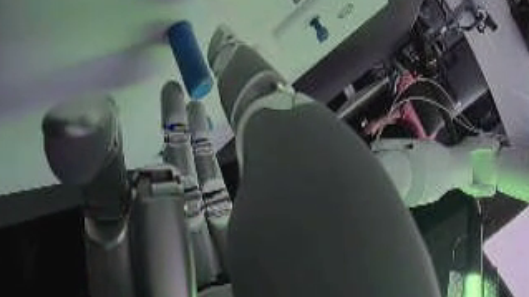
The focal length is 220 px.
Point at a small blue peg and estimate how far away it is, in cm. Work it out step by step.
Position in the image: (184, 57)
Edges: (176, 22), (204, 97)
Size in pixels = √((204 − 176)² + (97 − 22)²) = 80 px
True size ≈ 4.5 cm
Distance = focal length × true size ÷ size in pixels = 220 × 4.5 ÷ 80 = 12.4 cm
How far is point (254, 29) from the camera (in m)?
0.18
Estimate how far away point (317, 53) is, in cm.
30.0
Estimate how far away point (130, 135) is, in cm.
20.1
